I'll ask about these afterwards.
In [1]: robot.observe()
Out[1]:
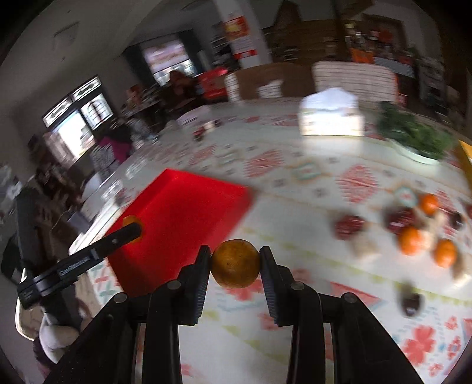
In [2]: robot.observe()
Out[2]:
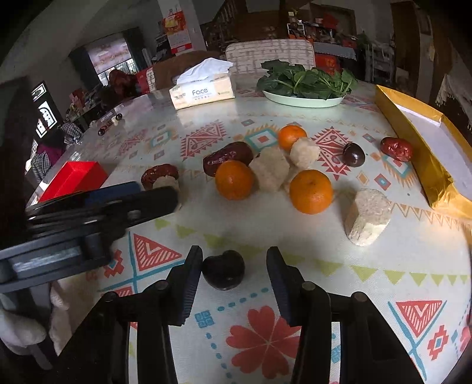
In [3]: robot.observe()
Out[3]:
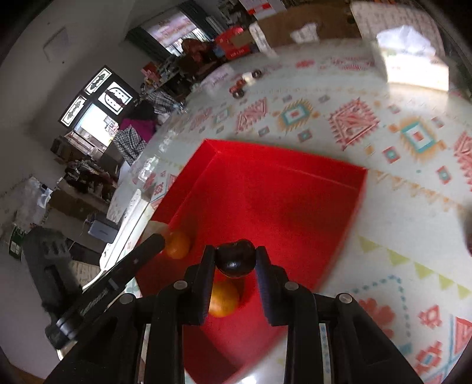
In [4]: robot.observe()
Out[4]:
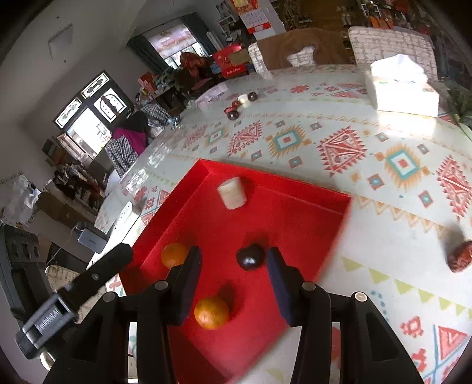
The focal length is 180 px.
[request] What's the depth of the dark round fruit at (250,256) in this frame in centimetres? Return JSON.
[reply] {"answer_cm": 15.9}
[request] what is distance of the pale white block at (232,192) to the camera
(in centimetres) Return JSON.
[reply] {"answer_cm": 20.2}
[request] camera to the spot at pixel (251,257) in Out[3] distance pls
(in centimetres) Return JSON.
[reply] {"answer_cm": 11.2}
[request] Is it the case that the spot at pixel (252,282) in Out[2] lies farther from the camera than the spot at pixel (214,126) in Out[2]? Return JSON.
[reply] {"answer": false}
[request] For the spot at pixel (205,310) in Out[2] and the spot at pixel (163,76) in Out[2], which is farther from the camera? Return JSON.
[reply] {"answer": "spot at pixel (163,76) in Out[2]"}
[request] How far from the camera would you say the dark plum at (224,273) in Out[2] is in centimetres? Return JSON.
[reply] {"answer_cm": 10.3}
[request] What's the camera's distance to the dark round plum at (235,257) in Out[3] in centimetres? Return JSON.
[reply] {"answer_cm": 11.1}
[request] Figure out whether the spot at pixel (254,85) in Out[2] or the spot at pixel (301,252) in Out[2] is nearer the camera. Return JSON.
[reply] {"answer": "spot at pixel (301,252) in Out[2]"}
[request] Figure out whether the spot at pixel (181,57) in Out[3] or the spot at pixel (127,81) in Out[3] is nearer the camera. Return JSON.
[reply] {"answer": "spot at pixel (181,57) in Out[3]"}
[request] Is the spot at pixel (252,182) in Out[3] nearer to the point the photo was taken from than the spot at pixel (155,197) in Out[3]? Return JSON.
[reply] {"answer": true}
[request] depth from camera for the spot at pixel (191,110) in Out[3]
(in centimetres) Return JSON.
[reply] {"answer_cm": 50.8}
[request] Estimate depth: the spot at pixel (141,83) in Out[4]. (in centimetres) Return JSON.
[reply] {"answer_cm": 303.0}
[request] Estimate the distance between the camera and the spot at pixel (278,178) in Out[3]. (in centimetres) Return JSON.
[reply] {"answer_cm": 19.3}
